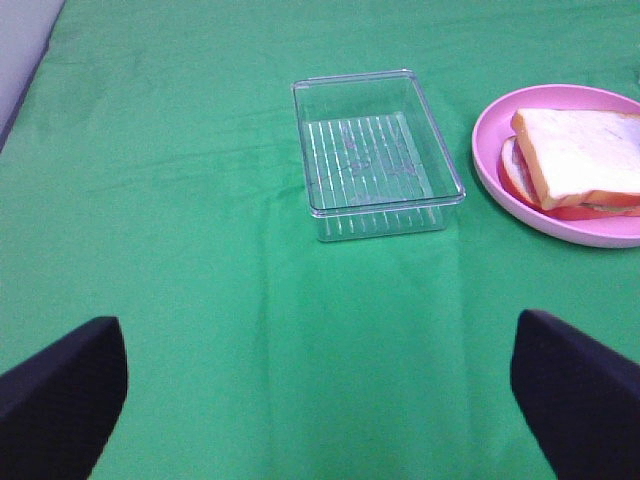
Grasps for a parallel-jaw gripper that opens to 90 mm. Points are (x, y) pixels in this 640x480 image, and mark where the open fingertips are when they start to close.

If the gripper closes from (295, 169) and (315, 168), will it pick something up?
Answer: Yes

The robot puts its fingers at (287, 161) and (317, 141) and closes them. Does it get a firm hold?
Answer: No

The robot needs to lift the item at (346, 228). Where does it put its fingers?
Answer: [[399, 143], [450, 136]]

